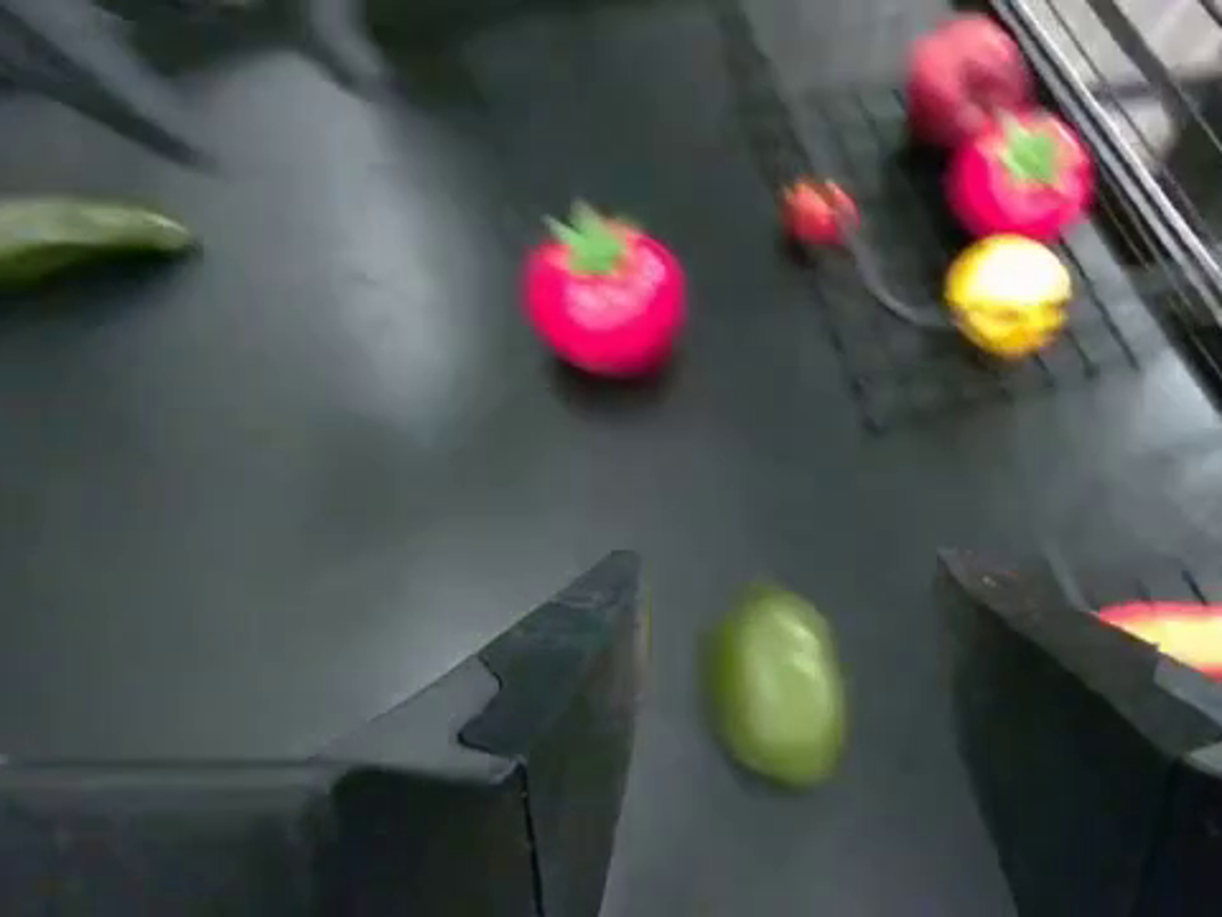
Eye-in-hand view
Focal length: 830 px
### Which of the green avocado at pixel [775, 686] or the small red fruit at pixel [968, 67] could be slid right, as the camera sees it, without getting any closer to the other?
the small red fruit

### Which edge of the image, left or right, should be trimmed inward to remove the green avocado while keeping the small red fruit at pixel [968, 67]?
left

### Which is nearer to bumping into the bottom border of the picture: the green avocado or the small red fruit at pixel [968, 67]?
the green avocado

